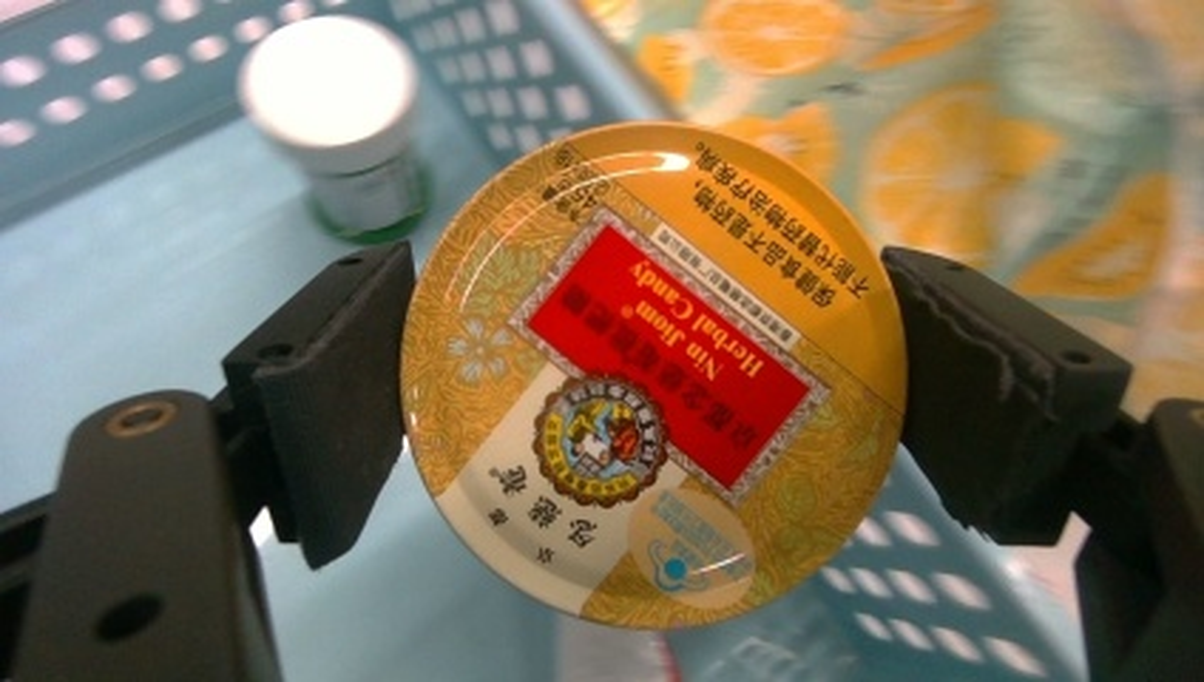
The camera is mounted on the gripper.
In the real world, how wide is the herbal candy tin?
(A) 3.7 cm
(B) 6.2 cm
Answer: B
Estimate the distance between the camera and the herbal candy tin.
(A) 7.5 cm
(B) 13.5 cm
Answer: A
